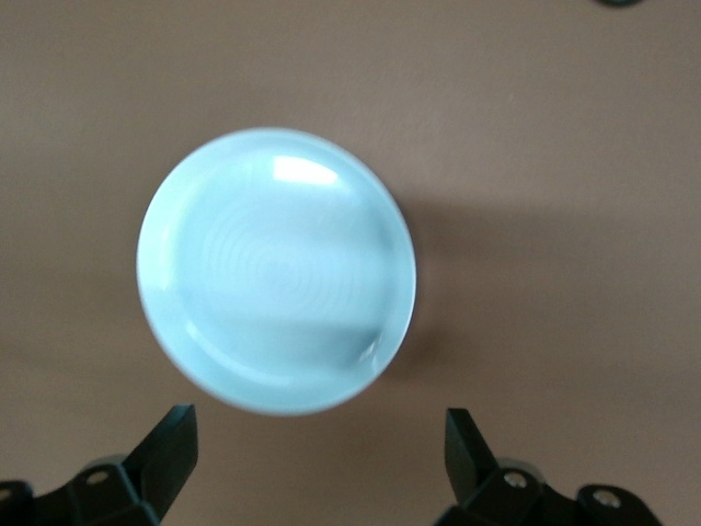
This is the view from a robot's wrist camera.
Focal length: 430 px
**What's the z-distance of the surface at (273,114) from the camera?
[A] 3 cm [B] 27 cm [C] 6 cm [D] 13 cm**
B

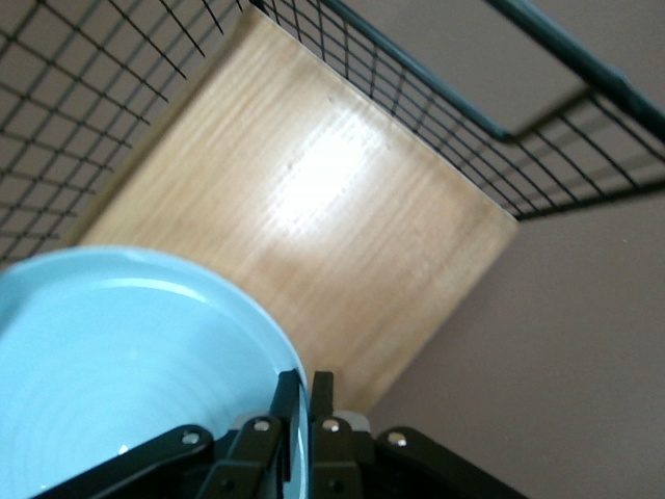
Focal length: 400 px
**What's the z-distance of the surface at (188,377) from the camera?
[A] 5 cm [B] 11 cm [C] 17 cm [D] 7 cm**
C

